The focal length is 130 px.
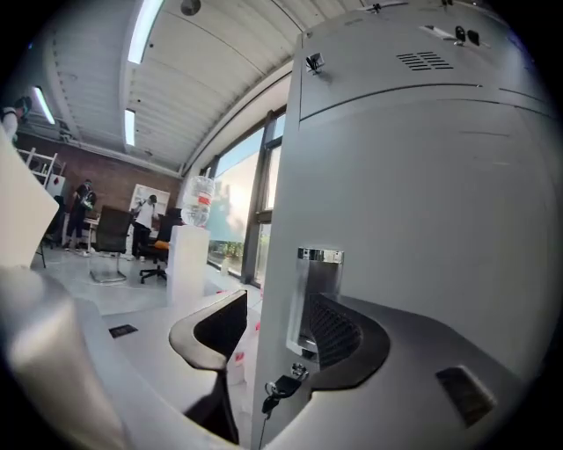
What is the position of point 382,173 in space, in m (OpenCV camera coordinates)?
(0.082, -0.042, 0.088)

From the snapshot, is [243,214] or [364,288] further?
[243,214]

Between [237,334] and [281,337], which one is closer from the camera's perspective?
[237,334]

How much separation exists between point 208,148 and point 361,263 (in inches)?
126.14

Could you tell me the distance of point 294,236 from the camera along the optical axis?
13.2cm

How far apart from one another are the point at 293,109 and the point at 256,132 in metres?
2.042

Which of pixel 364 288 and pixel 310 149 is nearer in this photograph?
pixel 364 288

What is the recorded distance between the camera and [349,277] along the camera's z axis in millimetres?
92

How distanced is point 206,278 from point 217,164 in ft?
7.723

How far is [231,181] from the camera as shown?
6.262ft

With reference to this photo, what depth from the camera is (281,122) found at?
56.61 inches

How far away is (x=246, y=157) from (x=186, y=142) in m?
2.053

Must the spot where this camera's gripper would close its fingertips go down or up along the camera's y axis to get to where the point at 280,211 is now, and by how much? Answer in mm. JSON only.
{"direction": "up", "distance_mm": 69}

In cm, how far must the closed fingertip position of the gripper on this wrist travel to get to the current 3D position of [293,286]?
2.5

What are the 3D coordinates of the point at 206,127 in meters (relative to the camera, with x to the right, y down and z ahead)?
(-1.469, -1.927, 2.070)

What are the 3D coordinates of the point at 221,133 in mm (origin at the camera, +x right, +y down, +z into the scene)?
(-1048, -1627, 1949)

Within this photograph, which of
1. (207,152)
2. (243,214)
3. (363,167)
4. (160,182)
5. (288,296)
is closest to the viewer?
(363,167)

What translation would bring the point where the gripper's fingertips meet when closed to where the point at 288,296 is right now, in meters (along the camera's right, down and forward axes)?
(0.015, 0.017, 0.016)

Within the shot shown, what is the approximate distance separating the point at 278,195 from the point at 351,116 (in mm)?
125

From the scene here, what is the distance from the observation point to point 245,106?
1.494m

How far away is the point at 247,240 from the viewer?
1.275m

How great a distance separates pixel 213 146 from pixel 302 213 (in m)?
3.018

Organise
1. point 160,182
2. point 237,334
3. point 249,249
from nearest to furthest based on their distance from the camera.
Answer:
point 237,334 → point 249,249 → point 160,182

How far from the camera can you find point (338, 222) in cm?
10.7

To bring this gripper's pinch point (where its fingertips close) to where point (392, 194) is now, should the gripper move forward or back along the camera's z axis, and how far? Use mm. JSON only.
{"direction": "back", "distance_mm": 25}

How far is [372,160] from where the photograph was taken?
0.094m

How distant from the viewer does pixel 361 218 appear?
95 mm
